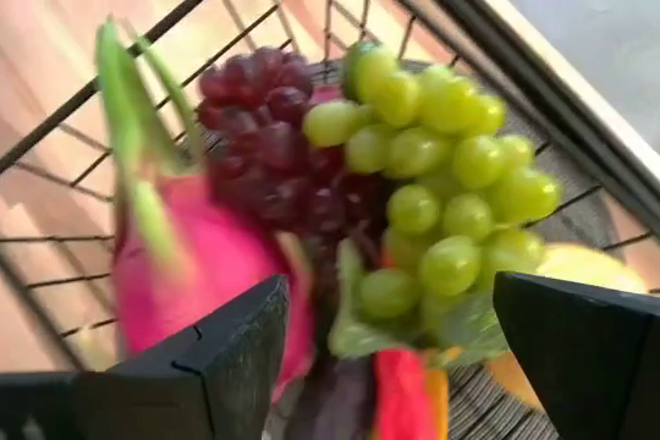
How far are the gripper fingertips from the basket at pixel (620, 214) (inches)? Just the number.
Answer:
10.3
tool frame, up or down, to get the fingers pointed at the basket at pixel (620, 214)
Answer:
down
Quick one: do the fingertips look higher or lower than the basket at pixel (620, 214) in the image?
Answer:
lower
